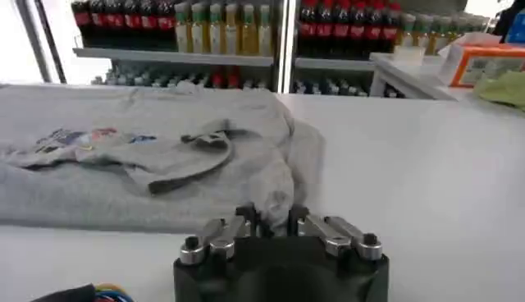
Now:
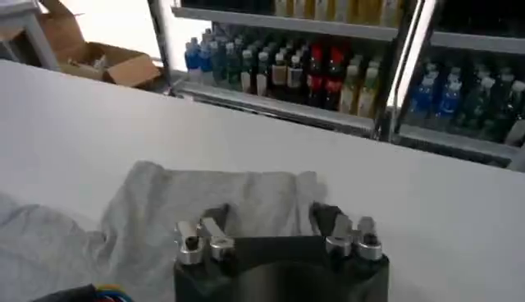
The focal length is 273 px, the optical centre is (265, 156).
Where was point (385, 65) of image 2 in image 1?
[269, 84]
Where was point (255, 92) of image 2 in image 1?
hidden
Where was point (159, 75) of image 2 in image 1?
hidden
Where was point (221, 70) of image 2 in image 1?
hidden
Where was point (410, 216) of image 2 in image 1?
[298, 110]
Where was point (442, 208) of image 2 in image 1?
[311, 107]
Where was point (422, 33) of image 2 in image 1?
[289, 59]
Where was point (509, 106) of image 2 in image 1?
hidden
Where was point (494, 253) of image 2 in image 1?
[333, 115]
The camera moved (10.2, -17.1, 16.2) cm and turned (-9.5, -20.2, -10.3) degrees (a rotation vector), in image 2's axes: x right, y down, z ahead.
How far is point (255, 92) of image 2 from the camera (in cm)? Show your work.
In image 1: hidden, so can't triangulate
Estimated depth ≈ 120.8 cm
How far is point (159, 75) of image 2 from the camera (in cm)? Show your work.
In image 1: hidden, so can't triangulate
Estimated depth ≈ 208.3 cm
